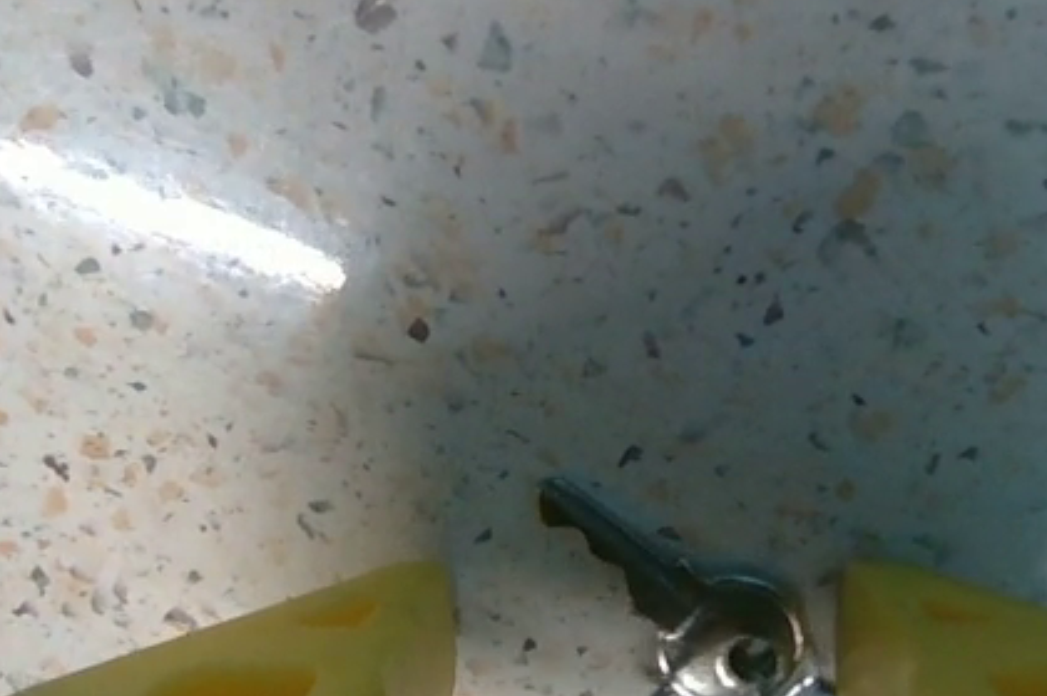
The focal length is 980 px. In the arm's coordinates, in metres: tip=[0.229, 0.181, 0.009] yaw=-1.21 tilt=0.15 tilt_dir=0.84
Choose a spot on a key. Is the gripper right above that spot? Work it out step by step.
Key: at (620, 555)
Spot straight below the gripper: (642, 610)
Offset right in the image ≈ -0.002 m
Offset up in the image ≈ 0.006 m
Image right, in the arm's axes = (cos(yaw), sin(yaw)) = (cos(-1.21), sin(-1.21)) = (0.353, -0.936)
Image up, in the arm's axes = (-sin(yaw), cos(yaw)) = (0.936, 0.353)
Move = offset right × image right + offset up × image up = -0.002 × (0.353, -0.936) + 0.006 × (0.936, 0.353) = (0.005, 0.004) m
Goal = tip + move = (0.229, 0.181) + (0.005, 0.004) = (0.234, 0.185) m
Length of the move = √(0.005² + 0.004²) = 0.006 m
Lined up (within 0.02 m)? 0.006 < 0.02, so yes
